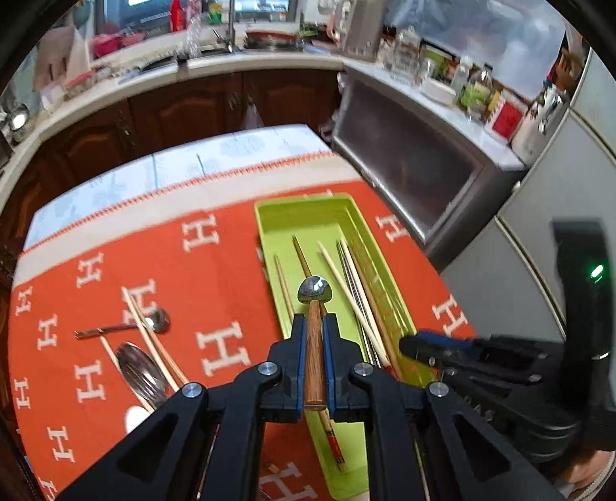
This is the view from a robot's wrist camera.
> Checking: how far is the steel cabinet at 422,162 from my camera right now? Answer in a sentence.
From the lens, the steel cabinet at 422,162 is about 58.6 cm away.
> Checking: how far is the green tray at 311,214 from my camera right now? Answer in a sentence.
From the lens, the green tray at 311,214 is about 29.8 cm away.
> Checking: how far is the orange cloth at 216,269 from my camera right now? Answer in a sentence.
From the lens, the orange cloth at 216,269 is about 26.3 cm away.
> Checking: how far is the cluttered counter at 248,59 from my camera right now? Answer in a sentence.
From the lens, the cluttered counter at 248,59 is about 56.3 cm away.
